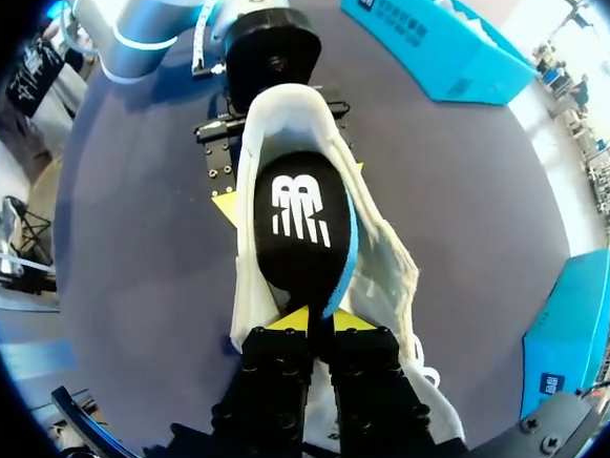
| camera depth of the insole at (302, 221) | 11 cm |
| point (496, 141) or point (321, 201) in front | point (321, 201) |
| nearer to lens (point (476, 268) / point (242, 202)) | point (242, 202) |
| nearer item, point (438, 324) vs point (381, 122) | point (438, 324) |
